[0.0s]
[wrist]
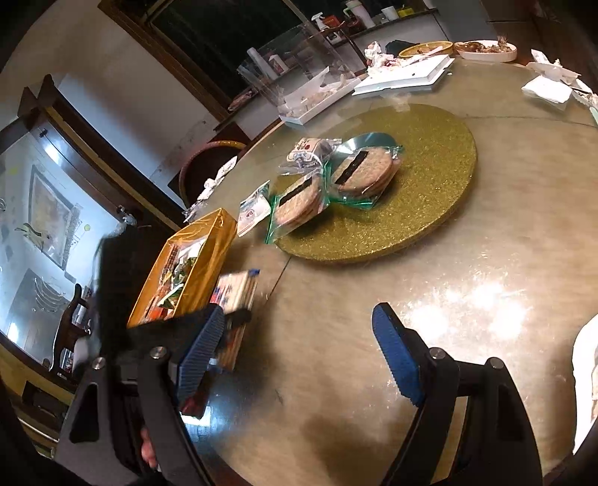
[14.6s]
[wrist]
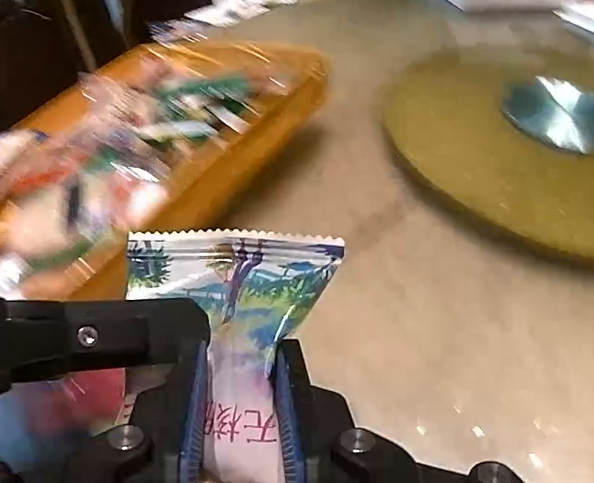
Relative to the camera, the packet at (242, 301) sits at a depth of 13 centimetres.
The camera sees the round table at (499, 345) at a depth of 22 centimetres.
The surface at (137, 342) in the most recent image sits 11 centimetres from the camera.
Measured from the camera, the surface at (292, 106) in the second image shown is 32 centimetres away.
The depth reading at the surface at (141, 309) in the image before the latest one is 38 centimetres.
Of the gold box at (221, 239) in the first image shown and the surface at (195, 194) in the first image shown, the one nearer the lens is the gold box at (221, 239) in the first image shown.
